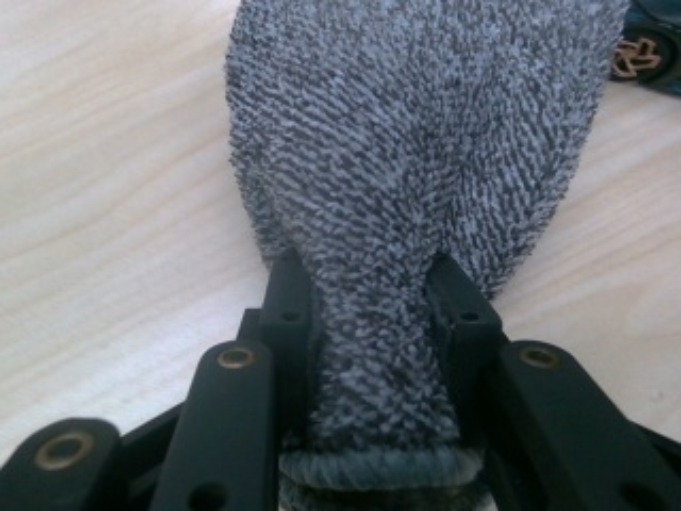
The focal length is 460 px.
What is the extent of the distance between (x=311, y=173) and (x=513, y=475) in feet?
0.198

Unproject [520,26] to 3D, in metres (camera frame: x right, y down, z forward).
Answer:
(0.038, -0.049, 0.100)

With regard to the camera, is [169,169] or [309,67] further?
[169,169]

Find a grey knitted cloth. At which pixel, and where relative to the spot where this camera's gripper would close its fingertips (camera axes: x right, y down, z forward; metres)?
[418, 139], offset (0.012, -0.031, -0.021)

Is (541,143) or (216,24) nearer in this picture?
(541,143)

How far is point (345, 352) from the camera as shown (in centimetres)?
8.0

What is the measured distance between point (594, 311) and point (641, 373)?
21mm

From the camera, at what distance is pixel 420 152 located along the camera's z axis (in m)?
0.093

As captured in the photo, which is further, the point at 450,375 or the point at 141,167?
the point at 141,167

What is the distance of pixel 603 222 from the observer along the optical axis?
151mm

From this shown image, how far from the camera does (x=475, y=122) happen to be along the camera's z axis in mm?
97

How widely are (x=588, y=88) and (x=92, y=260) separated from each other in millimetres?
144

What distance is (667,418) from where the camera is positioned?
0.135m

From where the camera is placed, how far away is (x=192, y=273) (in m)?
0.144

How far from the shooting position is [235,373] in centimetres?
6.6

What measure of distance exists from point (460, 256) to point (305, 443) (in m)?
0.048

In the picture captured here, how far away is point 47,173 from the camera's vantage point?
15.3 centimetres

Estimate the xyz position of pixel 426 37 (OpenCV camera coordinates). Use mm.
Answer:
(18, -46, 99)
